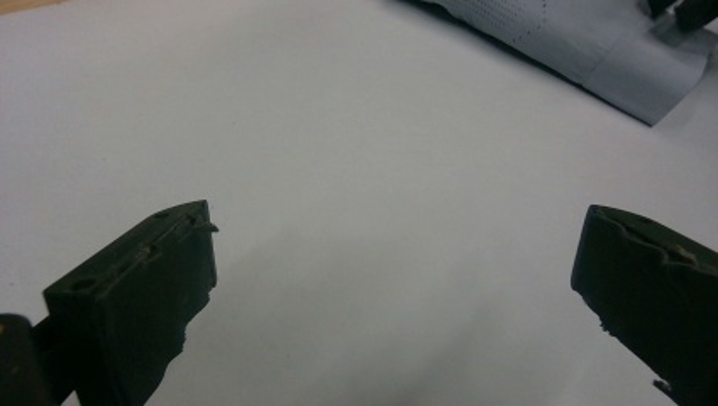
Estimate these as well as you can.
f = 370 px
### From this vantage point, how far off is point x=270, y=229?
0.172 m

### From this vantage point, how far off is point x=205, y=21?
0.295 m

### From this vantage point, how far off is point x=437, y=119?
0.233 m

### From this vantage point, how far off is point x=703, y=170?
0.219 m

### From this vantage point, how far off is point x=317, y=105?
0.233 m

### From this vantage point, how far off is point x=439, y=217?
0.184 m

